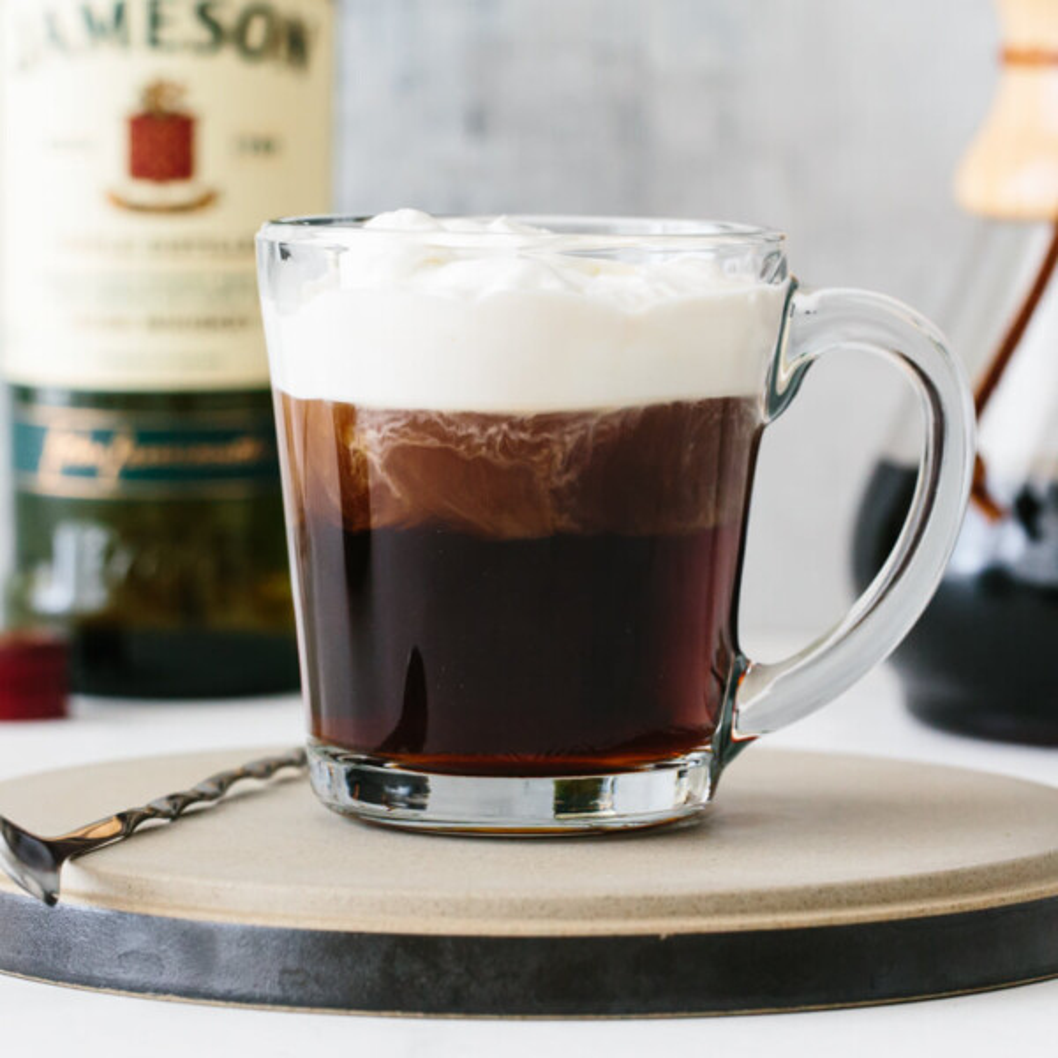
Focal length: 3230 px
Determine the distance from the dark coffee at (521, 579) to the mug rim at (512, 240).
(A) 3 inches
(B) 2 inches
(B)
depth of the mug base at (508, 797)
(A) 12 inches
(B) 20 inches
(B)
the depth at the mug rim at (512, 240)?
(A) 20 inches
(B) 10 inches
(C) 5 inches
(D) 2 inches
(A)
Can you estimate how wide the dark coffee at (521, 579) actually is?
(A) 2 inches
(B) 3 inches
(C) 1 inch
(B)
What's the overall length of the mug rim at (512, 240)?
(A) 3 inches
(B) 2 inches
(A)
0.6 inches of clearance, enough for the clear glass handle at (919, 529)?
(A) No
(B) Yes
(A)
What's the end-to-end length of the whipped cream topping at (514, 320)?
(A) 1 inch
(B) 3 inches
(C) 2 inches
(B)
